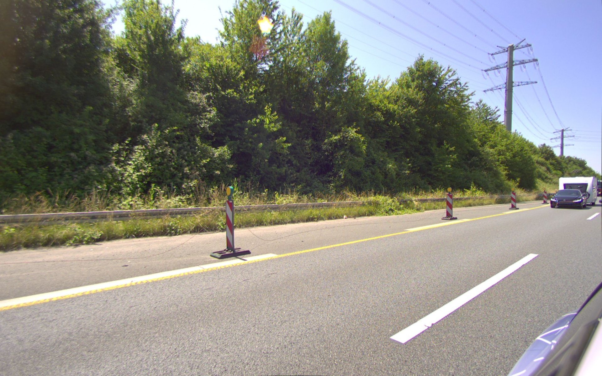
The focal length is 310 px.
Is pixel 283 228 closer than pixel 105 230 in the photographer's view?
No

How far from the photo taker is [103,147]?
13.0 metres

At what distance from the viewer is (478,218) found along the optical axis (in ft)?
47.8

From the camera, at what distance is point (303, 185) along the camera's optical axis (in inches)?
691

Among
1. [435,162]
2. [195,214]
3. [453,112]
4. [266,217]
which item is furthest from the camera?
[453,112]

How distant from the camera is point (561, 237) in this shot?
913 cm

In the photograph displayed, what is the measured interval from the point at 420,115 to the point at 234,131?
23969 millimetres

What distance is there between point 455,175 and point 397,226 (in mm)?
25994

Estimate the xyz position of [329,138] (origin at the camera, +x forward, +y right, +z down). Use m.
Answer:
(20.88, 2.17, -2.93)

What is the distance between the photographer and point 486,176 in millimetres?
36725

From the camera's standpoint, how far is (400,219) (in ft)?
47.5

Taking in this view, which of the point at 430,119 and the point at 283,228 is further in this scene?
the point at 430,119

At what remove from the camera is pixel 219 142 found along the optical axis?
59.8 feet

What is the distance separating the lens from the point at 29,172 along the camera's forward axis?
1047cm

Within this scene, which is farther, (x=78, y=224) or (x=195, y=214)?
(x=195, y=214)

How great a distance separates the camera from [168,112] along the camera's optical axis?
1579 centimetres

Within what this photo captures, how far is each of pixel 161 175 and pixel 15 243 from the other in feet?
19.2

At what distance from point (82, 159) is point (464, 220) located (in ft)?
52.8

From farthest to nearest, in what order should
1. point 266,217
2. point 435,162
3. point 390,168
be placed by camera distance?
point 435,162
point 390,168
point 266,217

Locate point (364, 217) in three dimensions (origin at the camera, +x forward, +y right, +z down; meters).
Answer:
(15.45, 3.35, 1.57)

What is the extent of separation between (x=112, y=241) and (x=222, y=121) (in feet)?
32.2

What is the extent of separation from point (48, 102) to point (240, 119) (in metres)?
8.91

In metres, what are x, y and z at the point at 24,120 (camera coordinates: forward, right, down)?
(12.10, -10.59, -2.40)
